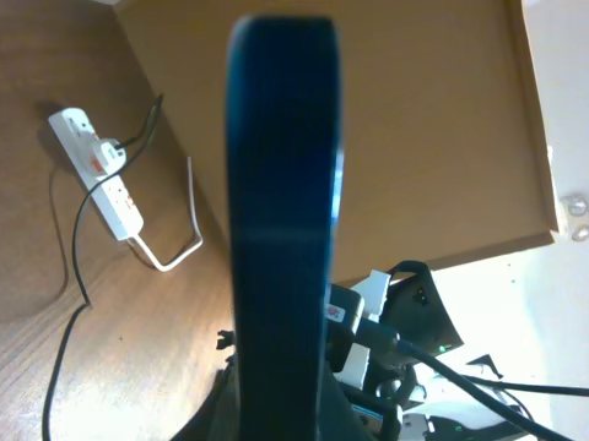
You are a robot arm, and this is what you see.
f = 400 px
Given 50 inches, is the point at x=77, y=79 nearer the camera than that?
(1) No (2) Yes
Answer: 2
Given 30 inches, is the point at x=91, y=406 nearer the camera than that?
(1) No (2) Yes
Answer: 2
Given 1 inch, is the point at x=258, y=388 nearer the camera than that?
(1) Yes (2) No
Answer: 2
